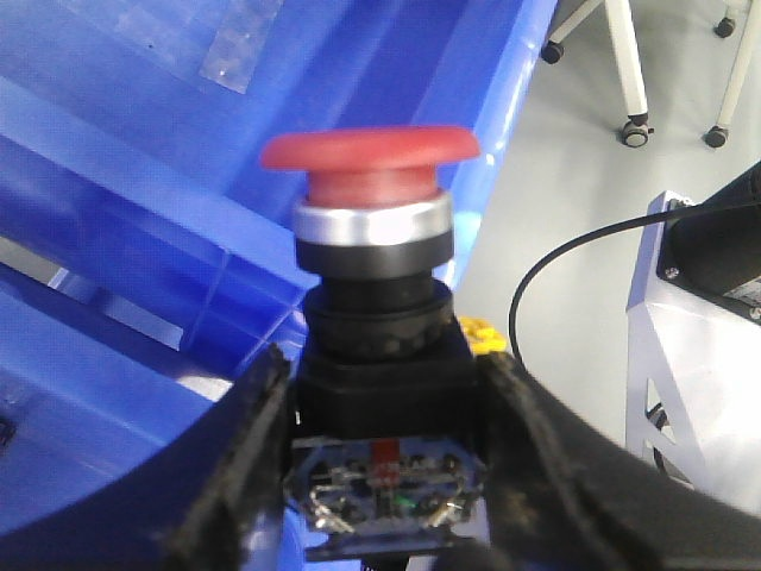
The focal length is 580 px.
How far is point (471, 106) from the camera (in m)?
0.251
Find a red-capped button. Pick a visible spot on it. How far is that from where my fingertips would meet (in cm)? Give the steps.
Where the fingertips would meet: pixel (379, 428), depth ≈ 11.6 cm
Red-capped button: pixel (382, 167), depth ≈ 9.5 cm
Forward = object depth − fingertip depth = 9.5 − 11.6 = -2.1 cm
Right of the fingertips ≈ 0.1 cm
Down from the fingertips ≈ -4.8 cm
Total distance = √(forward² + right² + down²) = √((-2.1)² + 0.1² + (-4.8)²) = 5.2 cm
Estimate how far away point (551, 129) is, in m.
1.426
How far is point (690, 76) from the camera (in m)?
1.664
